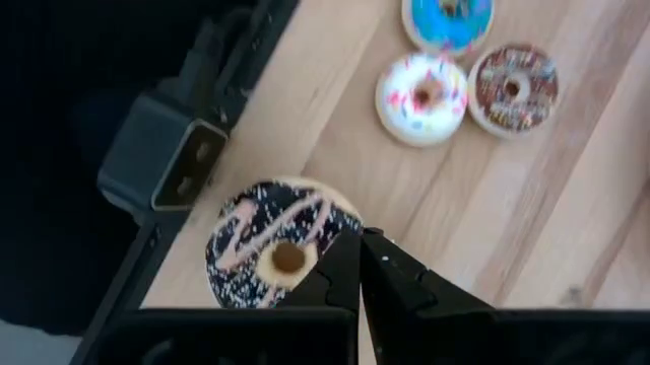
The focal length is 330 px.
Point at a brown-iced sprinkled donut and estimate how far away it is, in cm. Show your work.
Position in the image: (282, 221)
Opposite edges: (211, 287), (327, 188)
Span in pixels = sqrt((327 - 211)**2 + (287 - 188)**2) = 153 px
Physical span ~ 7.1 cm
Distance = focal length * physical span / span in pixels = 330 * 7.1 / 153 = 15.3 cm
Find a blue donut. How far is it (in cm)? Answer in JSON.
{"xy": [448, 33], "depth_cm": 16.6}
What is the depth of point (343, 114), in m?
0.18
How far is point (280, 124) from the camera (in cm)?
17.7
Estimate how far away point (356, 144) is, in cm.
18.0
